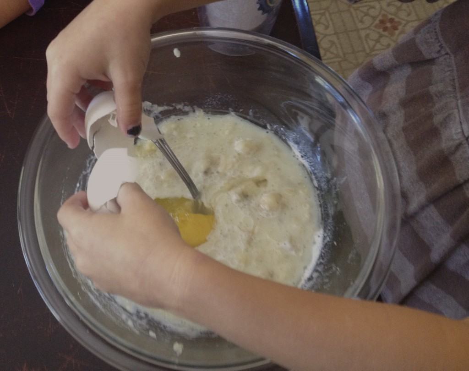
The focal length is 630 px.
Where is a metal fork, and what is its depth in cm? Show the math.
Location: (177, 166)
Opposite edges: (157, 139), (199, 199)
Apparent size = √((199 - 157)² + (199 - 139)²) = 73 px
True size ≈ 5.5 cm
Distance = focal length · true size / apparent size = 630 · 5.5 / 73 = 47.5 cm
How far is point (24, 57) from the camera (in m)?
0.527
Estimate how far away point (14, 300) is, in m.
0.452
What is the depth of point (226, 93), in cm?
53.6
